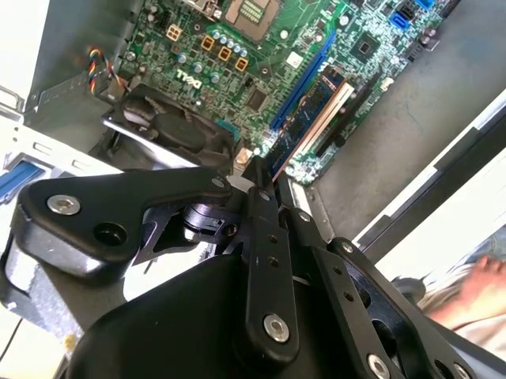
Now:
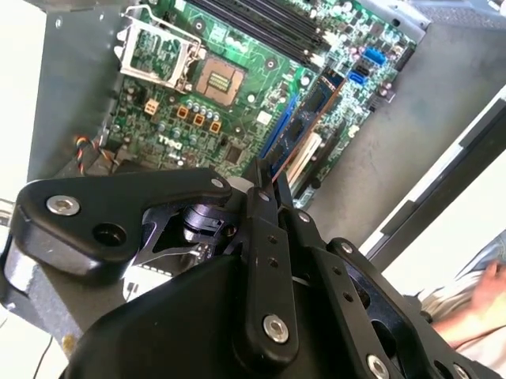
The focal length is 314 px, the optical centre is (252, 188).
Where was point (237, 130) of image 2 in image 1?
[264, 72]
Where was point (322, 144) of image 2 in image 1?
[354, 94]
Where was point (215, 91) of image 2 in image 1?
[246, 21]
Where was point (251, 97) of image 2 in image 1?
[283, 33]
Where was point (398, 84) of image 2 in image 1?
[443, 32]
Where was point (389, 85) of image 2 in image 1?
[433, 32]
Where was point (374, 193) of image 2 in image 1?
[413, 141]
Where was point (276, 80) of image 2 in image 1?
[313, 16]
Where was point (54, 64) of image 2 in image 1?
out of view
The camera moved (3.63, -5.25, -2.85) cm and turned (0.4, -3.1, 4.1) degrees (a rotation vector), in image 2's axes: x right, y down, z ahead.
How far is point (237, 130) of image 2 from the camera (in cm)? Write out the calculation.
Same point in image 1: (264, 72)
Lens distortion: small
With the camera's turn undone = (264, 72) rotated by (-0.4, 3.1, -4.1) degrees = (273, 73)
Parallax in y = 73 − 130 = -57 px
Pixels from centre = 73 − 188 = -115 px
Depth = (focal length × move down − pixels from centre × move ahead) / parallax = (314 × (-5.25) − (-115) × (-2.85)) / (-57) = (-1648.5 − 327.75) / (-57) = -1976.25 / (-57) = 34.7 cm
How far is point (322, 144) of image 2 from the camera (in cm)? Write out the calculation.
Same point in image 1: (354, 94)
Lens distortion: small
With the camera's turn undone = (354, 94) rotated by (-0.4, 3.1, -4.1) degrees = (366, 87)
Parallax in y = 87 − 144 = -57 px
Pixels from centre = 87 − 188 = -101 px
Depth = (focal length × move down − pixels from centre × move ahead) / parallax = (314 × (-5.25) − (-101) × (-2.85)) / (-57) = (-1648.5 − 287.85) / (-57) = -1936.35 / (-57) = 34.0 cm
